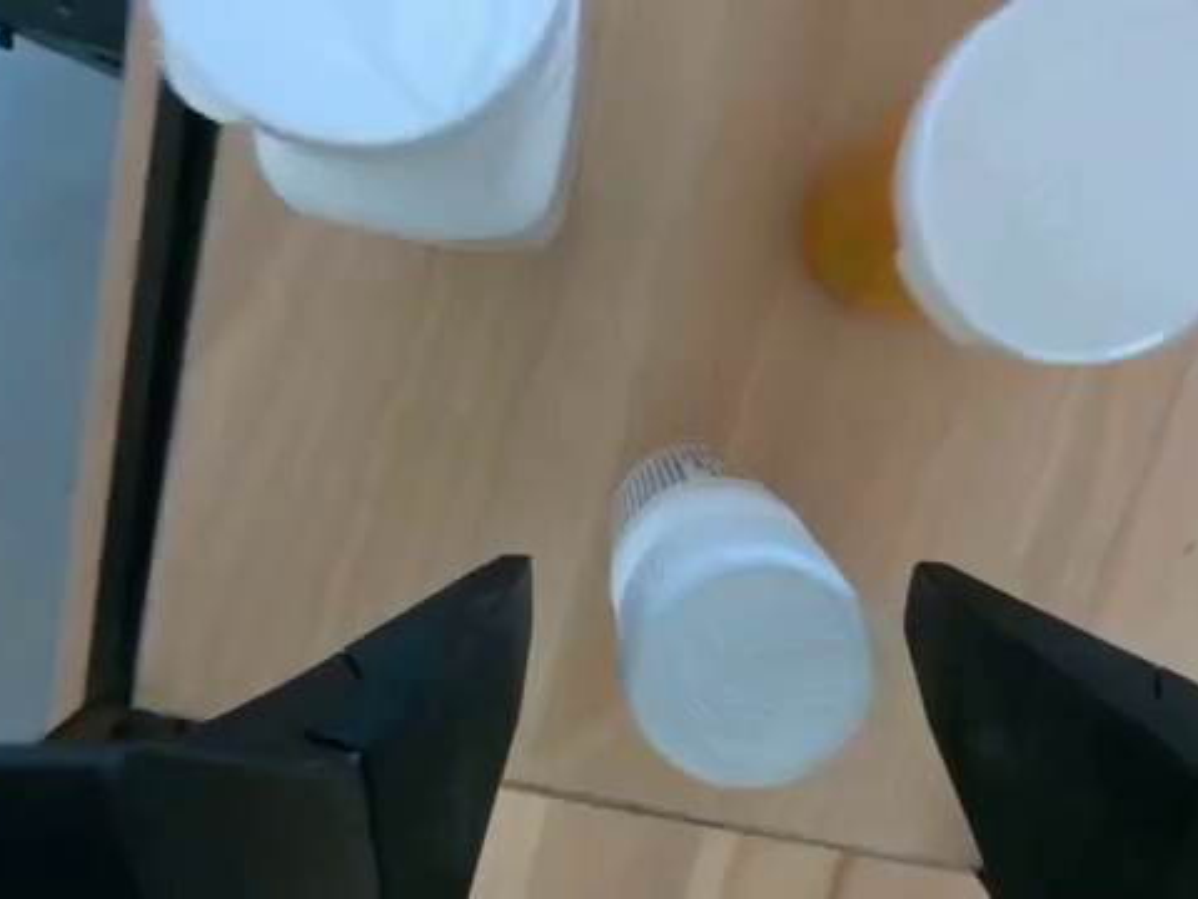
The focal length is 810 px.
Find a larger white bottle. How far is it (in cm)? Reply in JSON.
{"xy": [385, 113], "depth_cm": 8.2}
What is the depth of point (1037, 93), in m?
0.097
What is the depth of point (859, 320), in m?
0.167
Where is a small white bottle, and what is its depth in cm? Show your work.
Location: (737, 643)
Edge pixels: (616, 630), (859, 602)
Span in the image = √((859 − 616)² + (630 − 602)²) = 245 px
True span ≈ 3.3 cm
Depth = focal length × true span / span in the image = 810 × 3.3 / 245 = 10.9 cm
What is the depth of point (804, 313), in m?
0.165
